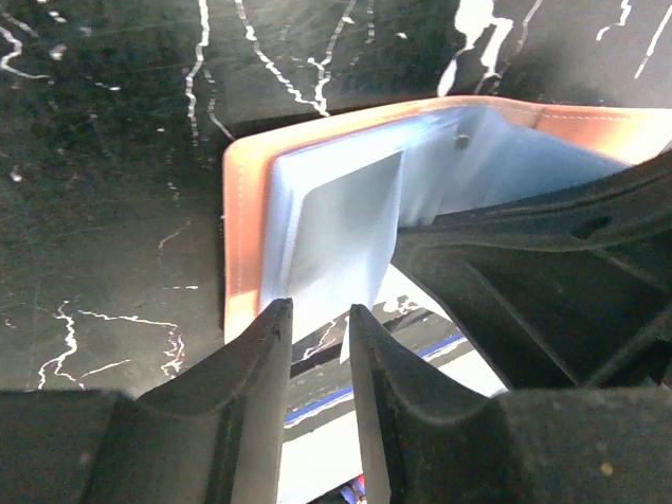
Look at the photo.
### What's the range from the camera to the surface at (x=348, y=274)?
0.179 metres

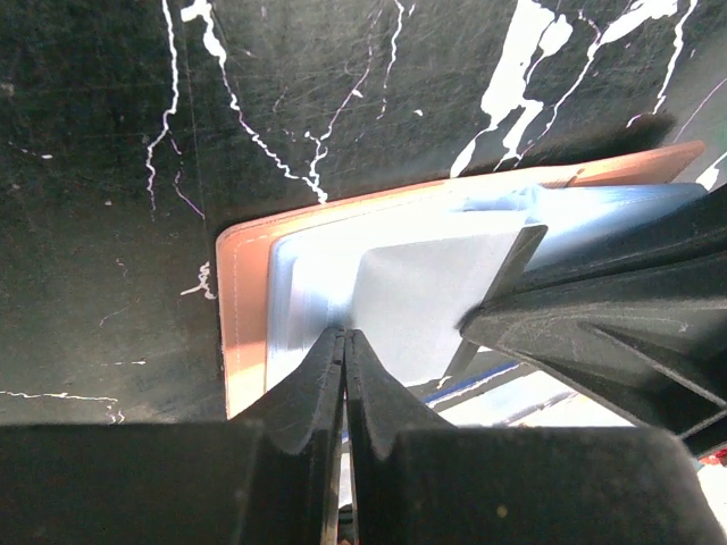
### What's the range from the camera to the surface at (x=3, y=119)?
0.064 metres

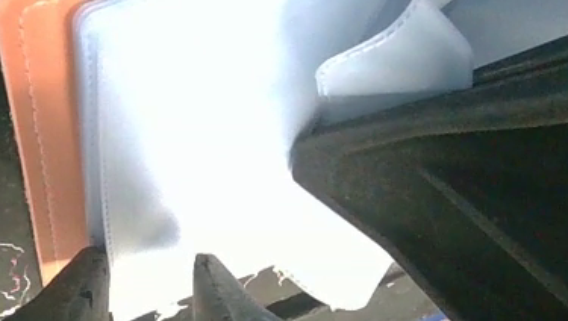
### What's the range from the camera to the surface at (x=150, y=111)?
0.118 metres

